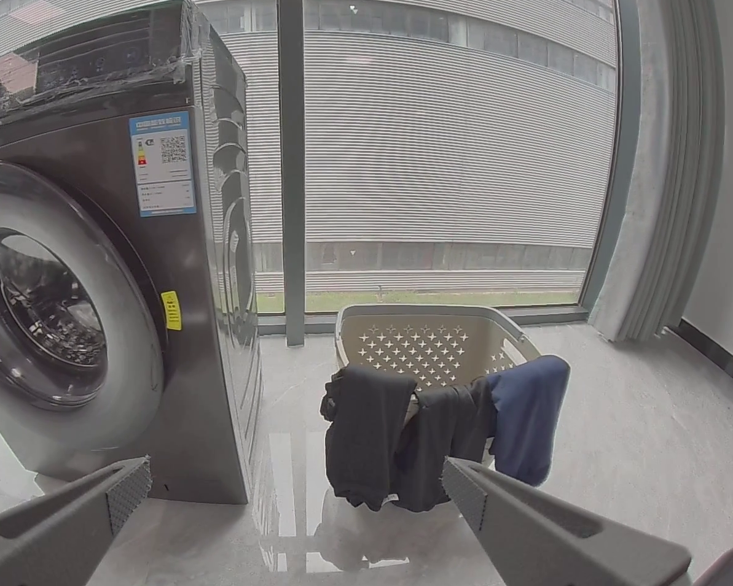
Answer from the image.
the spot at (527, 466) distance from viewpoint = 52.6 centimetres
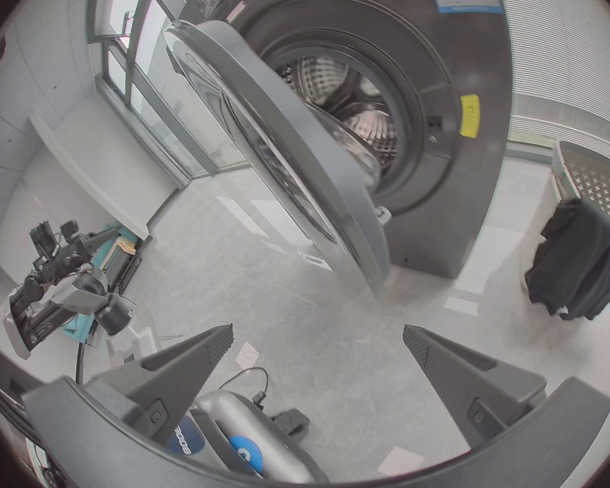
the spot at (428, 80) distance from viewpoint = 13.6 centimetres
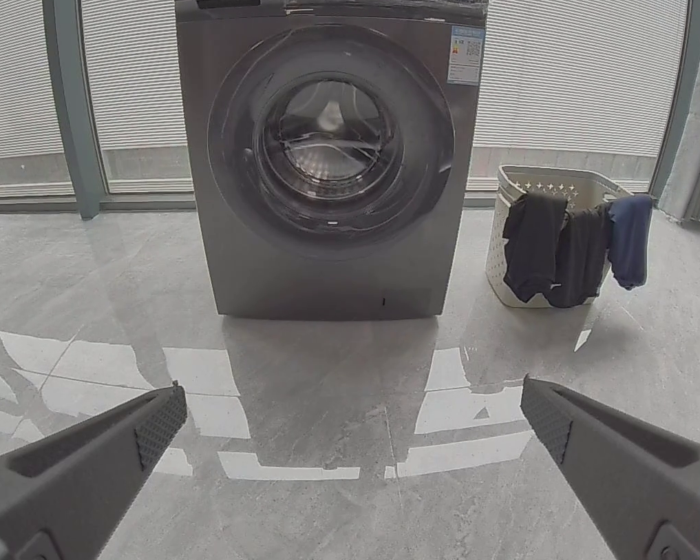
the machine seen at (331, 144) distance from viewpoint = 66.5 centimetres
